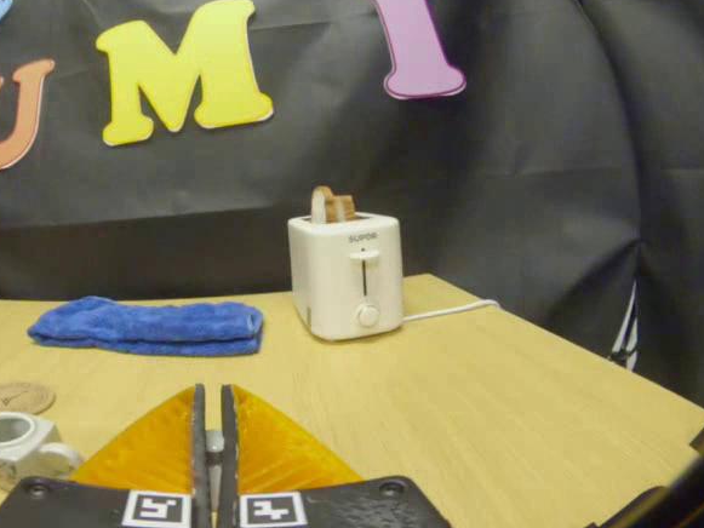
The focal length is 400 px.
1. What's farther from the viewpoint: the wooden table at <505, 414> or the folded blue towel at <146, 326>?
Farther: the folded blue towel
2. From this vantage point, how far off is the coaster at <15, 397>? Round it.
Looks like 26 centimeters.
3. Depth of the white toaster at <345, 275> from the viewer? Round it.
Its depth is about 47 centimeters.
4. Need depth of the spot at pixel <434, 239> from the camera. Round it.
Roughly 74 centimeters.
